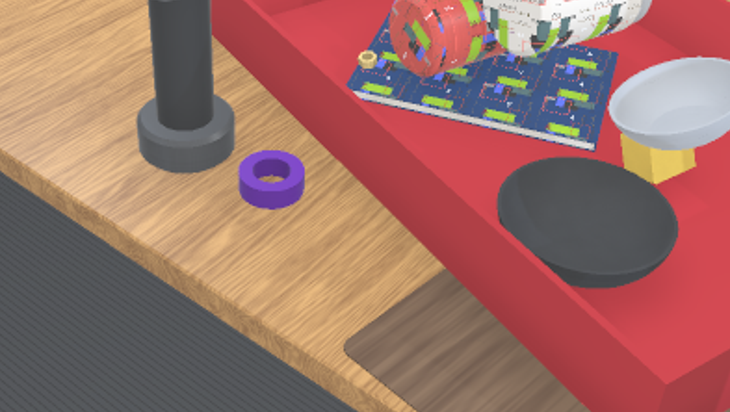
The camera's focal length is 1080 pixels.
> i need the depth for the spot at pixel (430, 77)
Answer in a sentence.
I'd estimate 1015 mm.
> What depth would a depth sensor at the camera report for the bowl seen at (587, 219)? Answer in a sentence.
Its depth is about 878 mm.
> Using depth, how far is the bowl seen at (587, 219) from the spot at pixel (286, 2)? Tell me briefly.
Around 411 mm.
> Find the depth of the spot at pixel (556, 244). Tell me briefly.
Maybe 856 mm.
